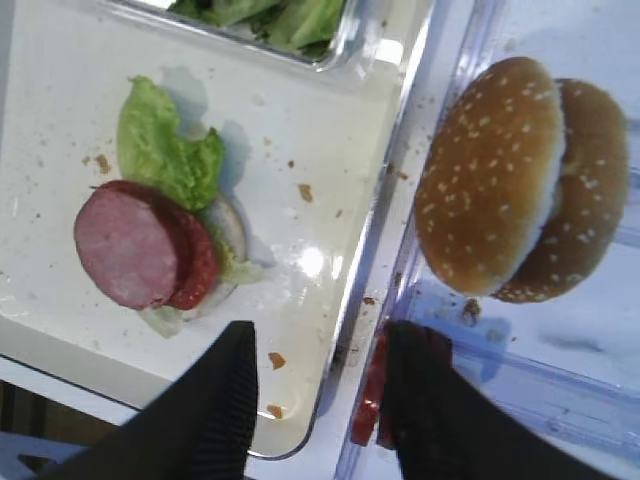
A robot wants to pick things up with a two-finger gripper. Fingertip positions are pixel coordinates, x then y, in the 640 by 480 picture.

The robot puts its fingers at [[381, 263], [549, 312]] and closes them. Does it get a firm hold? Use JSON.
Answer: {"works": false, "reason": "slips"}

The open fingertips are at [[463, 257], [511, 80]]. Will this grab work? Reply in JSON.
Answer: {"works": false, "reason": "too_narrow"}

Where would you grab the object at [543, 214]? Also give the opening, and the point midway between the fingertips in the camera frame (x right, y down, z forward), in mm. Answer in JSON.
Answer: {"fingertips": [[396, 160], [583, 185]], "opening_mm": 68, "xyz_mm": [62, -20, 186]}

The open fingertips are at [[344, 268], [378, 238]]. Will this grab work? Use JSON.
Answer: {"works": false, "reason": "too_narrow"}

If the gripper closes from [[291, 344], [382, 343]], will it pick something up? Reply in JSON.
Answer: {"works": false, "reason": "blocked"}

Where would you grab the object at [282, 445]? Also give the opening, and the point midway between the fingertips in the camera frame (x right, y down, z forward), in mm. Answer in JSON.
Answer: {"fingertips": [[340, 248], [376, 273]], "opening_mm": 24, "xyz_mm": [19, 20, 266]}

